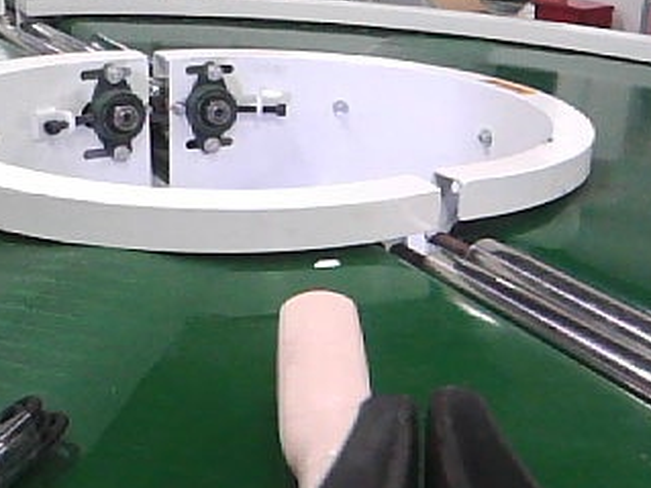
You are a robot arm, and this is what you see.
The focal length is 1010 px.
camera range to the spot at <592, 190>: 88.8 cm
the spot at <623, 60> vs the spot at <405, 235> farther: The spot at <623, 60>
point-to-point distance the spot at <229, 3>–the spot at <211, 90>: 57.8 cm
